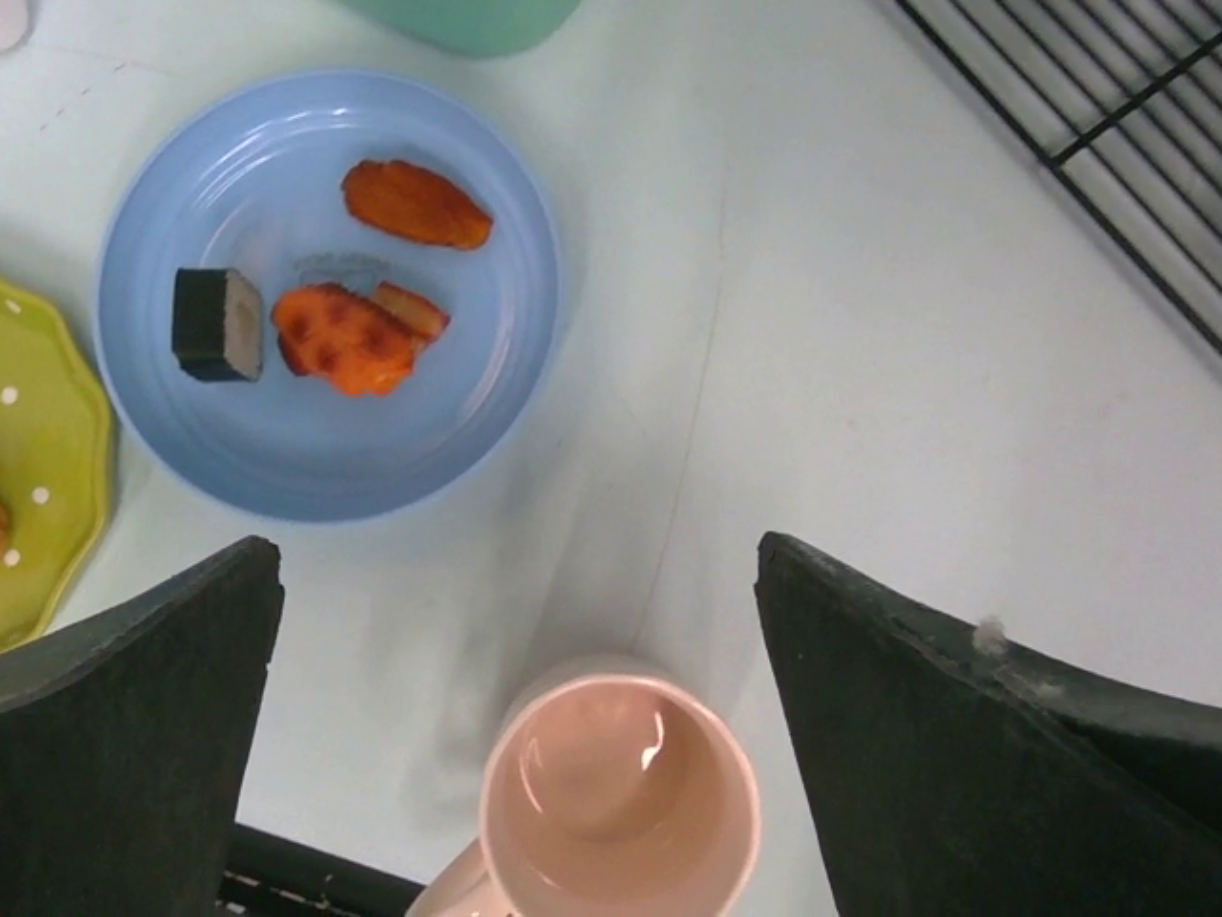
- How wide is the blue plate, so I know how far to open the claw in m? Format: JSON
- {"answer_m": 0.20}
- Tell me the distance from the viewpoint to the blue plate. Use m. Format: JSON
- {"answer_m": 0.36}
